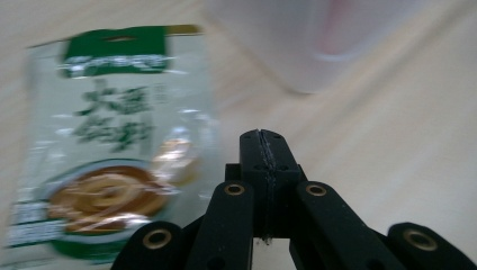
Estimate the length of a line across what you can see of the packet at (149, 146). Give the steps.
Physical span: about 12.4 cm
Endpoints: (29, 150), (216, 144)
Span in the image = sqrt((216 - 29)^2 + (150 - 144)^2) = 187 px
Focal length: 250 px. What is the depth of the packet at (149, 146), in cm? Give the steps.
Depth = focal length * physical span / span in the image = 250 * 12.4 / 187 = 16.6 cm
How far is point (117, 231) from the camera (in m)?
0.139
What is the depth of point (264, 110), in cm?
17.5
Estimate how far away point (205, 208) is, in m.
0.148
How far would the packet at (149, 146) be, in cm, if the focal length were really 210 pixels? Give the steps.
Depth = focal length * physical span / span in the image = 210 * 12.4 / 187 = 13.9 cm
